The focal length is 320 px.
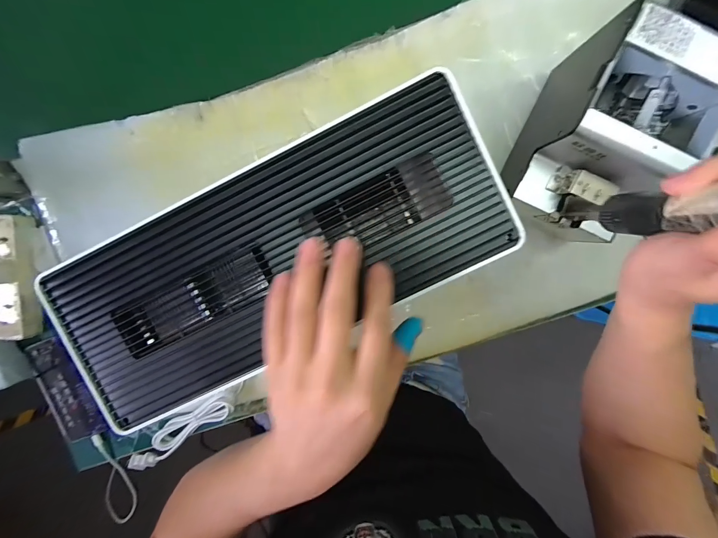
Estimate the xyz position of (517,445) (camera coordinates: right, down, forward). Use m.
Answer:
(0.340, 0.378, 0.684)

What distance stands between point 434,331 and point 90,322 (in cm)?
36.9

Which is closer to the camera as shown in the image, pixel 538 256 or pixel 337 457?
pixel 337 457

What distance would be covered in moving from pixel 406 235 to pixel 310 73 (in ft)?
0.99

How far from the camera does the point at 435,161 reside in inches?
8.95

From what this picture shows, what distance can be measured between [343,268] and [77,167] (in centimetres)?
50.3

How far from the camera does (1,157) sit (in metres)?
0.48

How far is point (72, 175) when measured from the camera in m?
0.47

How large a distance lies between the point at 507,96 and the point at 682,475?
1.435 ft

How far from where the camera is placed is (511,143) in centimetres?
41.2

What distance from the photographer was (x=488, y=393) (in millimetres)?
717

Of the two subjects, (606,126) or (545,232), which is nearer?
(606,126)

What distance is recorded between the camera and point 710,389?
1.32 meters

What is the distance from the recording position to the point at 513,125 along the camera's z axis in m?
0.41

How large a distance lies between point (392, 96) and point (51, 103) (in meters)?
0.72

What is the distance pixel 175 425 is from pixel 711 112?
732mm

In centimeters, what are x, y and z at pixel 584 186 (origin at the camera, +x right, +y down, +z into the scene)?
(23.0, -8.4, 32.6)

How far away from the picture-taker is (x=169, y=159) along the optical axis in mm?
471

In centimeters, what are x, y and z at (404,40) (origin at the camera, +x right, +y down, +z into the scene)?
(5.8, -29.3, 40.9)

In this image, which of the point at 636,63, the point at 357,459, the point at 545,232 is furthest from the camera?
the point at 545,232

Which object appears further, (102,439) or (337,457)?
(102,439)

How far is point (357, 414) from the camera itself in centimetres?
18.4

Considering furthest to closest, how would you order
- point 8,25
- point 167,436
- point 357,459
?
point 8,25
point 167,436
point 357,459
